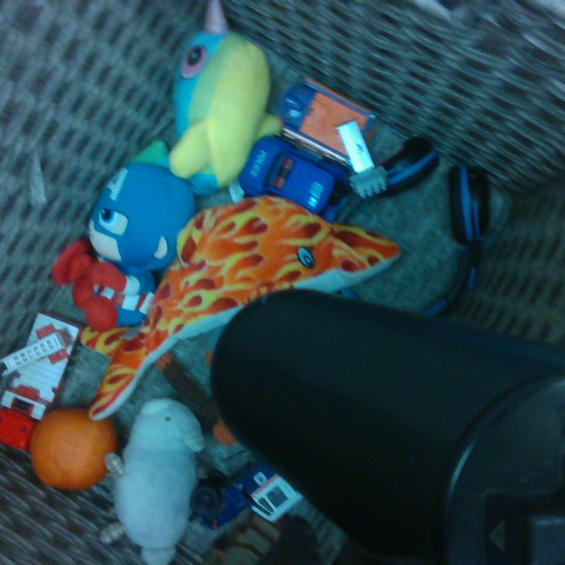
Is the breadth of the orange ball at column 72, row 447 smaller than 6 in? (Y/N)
Y.

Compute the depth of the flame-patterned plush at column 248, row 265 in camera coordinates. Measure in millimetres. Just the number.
604

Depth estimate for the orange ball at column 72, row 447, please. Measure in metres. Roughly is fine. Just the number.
0.64

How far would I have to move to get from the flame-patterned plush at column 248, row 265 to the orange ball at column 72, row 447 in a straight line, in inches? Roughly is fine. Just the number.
9

